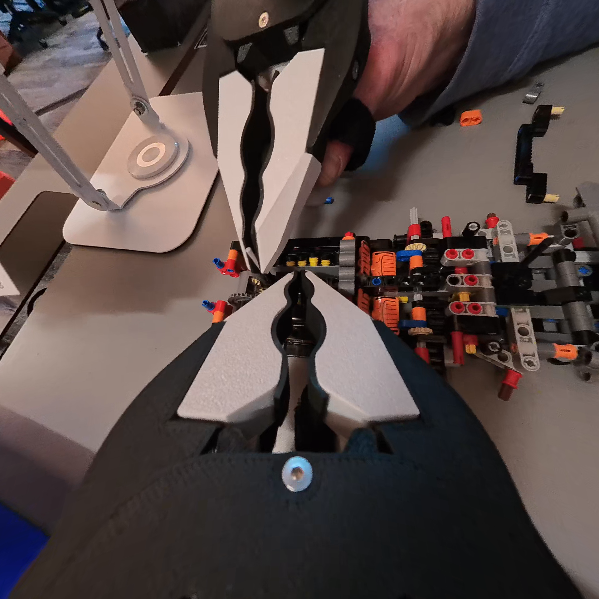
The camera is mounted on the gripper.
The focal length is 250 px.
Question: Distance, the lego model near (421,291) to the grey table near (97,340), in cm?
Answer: Approx. 25.8cm

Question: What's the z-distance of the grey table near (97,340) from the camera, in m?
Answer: Approx. 0.216m

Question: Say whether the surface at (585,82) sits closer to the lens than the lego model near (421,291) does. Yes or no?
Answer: No

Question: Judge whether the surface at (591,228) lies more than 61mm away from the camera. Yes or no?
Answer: Yes

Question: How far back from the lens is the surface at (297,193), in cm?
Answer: Approx. 12.3cm

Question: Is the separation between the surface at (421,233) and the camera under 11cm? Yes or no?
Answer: No

